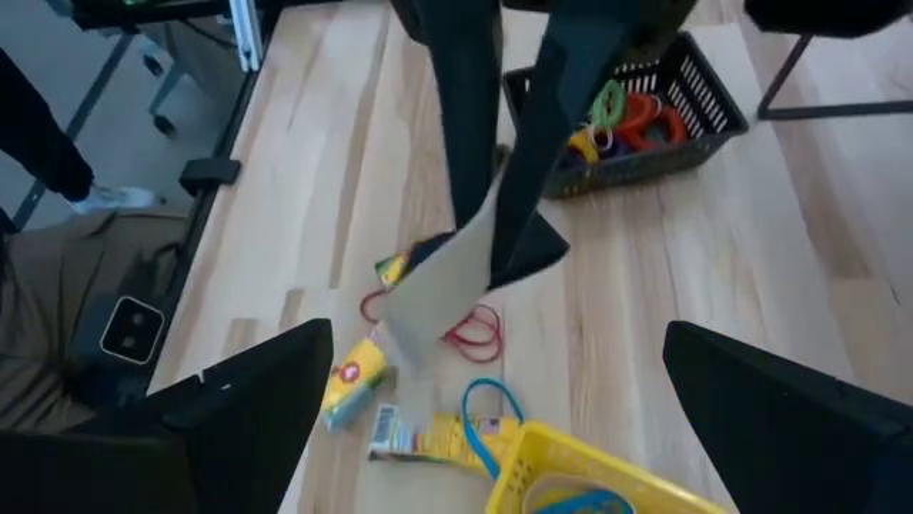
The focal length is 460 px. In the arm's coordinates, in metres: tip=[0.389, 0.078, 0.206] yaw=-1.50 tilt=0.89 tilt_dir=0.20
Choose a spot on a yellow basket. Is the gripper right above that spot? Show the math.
Yellow basket: pixel (547, 451)
Where the gripper would land: (522, 441)
Gap right in the picture ≈ 0.013 m
Gap up in the picture ≈ -0.002 m
Picture right, in the arm's axes = (cos(yaw), sin(yaw)) = (cos(-1.50), sin(-1.50)) = (0.071, -0.997)
Picture up, in the arm's axes = (-sin(yaw), cos(yaw)) = (0.997, 0.071)
Move = gap right × picture right + gap up × picture up = 0.013 × (0.071, -0.997) + (-0.002) × (0.997, 0.071) = (-0.001, -0.013) m
New position = tip + move = (0.389, 0.078) + (-0.001, -0.013) = (0.388, 0.065) m
Distance to move = √((-0.001)² + (-0.013)²) = 0.013 m
Lined up (within 0.02 m)? 0.013 < 0.02, so yes
